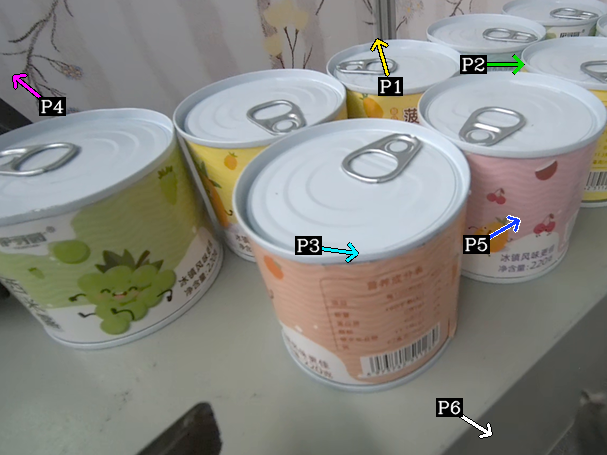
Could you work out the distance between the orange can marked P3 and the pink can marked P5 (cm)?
Around 7.5 centimetres, point to point.

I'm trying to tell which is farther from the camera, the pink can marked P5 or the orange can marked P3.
The pink can is farther.

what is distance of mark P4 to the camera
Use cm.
Around 64.1 centimetres.

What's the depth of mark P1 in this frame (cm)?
I'd estimate 81.8 centimetres.

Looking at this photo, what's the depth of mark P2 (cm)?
Around 16.7 centimetres.

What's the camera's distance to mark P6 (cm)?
Depth: 13.3 centimetres.

